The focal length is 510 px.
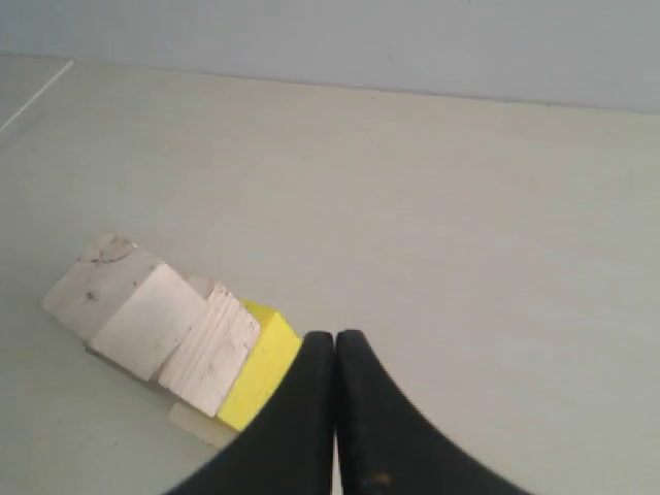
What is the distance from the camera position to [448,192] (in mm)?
466

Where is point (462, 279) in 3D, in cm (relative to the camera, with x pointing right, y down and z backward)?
(10.8, 4.1, -40.9)

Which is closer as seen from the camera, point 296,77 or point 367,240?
point 367,240

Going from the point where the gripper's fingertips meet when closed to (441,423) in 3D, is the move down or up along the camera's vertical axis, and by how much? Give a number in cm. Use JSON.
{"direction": "down", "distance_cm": 9.9}

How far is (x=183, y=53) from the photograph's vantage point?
0.710 metres

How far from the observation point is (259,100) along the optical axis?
641 millimetres

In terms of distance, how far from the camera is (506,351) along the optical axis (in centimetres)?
36.5

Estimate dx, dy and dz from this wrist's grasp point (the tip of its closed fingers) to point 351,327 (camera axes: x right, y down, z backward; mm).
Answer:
(17, 47, -293)

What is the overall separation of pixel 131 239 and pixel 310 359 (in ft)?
1.640

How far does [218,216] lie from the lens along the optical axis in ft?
1.760

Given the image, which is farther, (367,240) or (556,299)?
(367,240)

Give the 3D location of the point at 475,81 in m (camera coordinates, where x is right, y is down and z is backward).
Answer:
(0.148, -0.147, -0.514)

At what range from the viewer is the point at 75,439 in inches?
16.80

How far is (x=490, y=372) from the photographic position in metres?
0.360

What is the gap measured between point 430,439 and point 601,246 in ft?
1.223

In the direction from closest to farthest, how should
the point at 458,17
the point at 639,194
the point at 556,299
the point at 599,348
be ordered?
the point at 599,348, the point at 556,299, the point at 639,194, the point at 458,17

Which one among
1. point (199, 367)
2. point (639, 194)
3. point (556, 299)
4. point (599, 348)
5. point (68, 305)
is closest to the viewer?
point (68, 305)

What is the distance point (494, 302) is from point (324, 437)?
33.8 cm

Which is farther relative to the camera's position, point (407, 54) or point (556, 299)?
point (407, 54)

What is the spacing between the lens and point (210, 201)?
1.814 feet

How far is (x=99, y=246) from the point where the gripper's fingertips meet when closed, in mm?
139

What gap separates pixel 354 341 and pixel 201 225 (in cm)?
44.9

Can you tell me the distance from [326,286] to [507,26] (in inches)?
10.80

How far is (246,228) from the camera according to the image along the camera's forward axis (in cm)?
51.3

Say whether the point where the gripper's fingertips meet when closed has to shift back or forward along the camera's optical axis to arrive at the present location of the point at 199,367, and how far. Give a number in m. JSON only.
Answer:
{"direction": "forward", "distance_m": 0.115}

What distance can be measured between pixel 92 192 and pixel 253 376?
45.6 cm

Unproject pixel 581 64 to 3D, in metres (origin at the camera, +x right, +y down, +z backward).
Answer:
(0.218, -0.142, -0.444)
